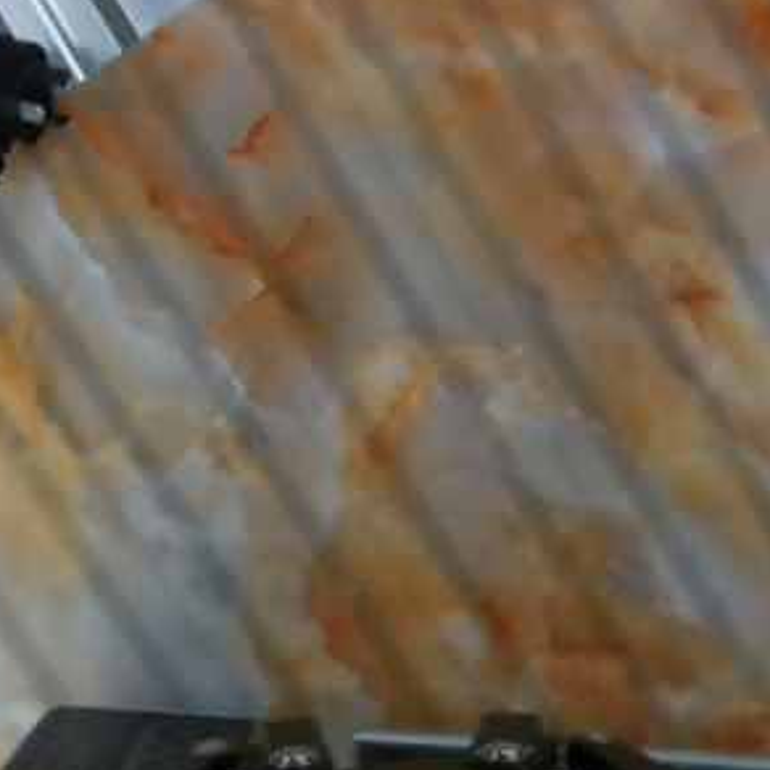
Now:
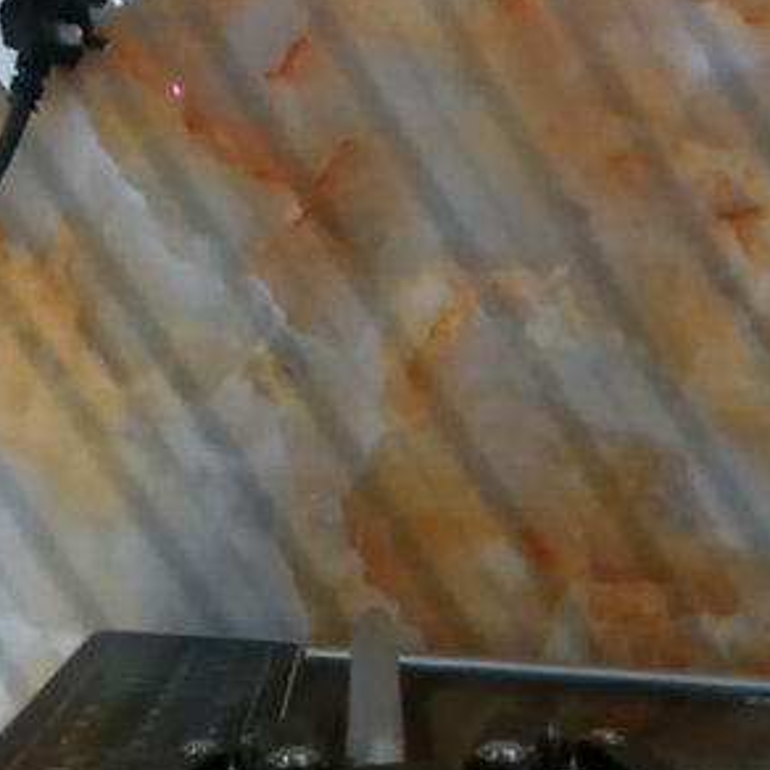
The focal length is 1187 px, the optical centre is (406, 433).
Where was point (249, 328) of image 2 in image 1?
[209, 401]
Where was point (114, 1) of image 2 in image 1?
[77, 77]
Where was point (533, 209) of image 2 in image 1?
[493, 287]
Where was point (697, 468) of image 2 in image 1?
[652, 543]
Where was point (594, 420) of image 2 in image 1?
[551, 495]
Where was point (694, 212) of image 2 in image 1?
[650, 294]
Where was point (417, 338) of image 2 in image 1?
[377, 413]
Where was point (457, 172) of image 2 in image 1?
[418, 250]
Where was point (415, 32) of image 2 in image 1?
[378, 113]
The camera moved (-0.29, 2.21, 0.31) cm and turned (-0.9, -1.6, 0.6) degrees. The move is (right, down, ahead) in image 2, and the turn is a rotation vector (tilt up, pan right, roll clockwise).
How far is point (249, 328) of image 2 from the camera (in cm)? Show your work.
Same point in image 1: (209, 401)
Lens distortion: small
With the camera's turn undone = (209, 401) rotated by (0.9, 1.6, -0.6) degrees = (242, 384)
Parallax in y = 384 - 328 = 56 px
Pixels from centre = 384 - 433 = -49 px
Depth = (focal length * move down - pixels from centre * move ahead) / parallax = (1187 * 2.21 - (-49) * 0.31) / 56 = (2623.27 - (-15.19)) / 56 = 2638.46 / 56 = 47.1 cm
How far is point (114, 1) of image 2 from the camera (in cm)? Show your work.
Same point in image 1: (77, 77)
Lens distortion: small
With the camera's turn undone = (77, 77) rotated by (0.9, 1.6, -0.6) degrees = (107, 63)
Parallax in y = 63 - 1 = 62 px
Pixels from centre = 63 - 433 = -370 px
Depth = (focal length * move down - pixels from centre * move ahead) / parallax = (1187 * 2.21 - (-370) * 0.31) / 62 = (2623.27 - (-114.7)) / 62 = 2737.97 / 62 = 44.2 cm
